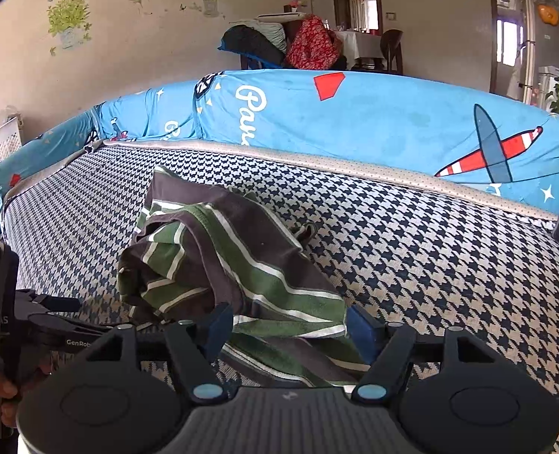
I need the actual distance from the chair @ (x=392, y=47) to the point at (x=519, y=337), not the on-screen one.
255.8 centimeters
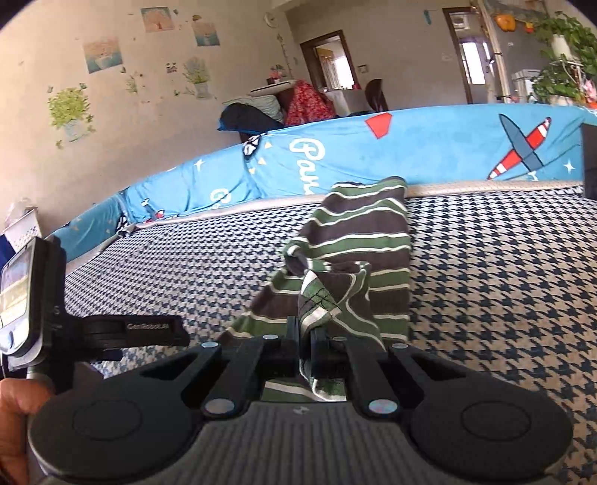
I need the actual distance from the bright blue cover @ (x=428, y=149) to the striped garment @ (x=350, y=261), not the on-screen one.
32.0 centimeters
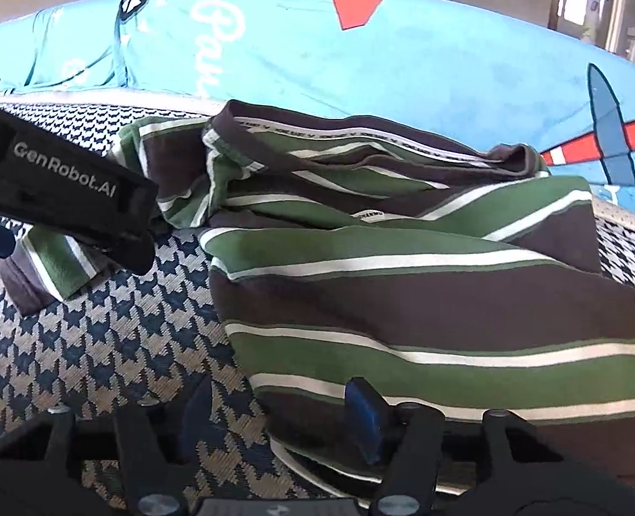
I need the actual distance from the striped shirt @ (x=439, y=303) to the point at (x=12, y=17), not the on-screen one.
206.3 centimeters
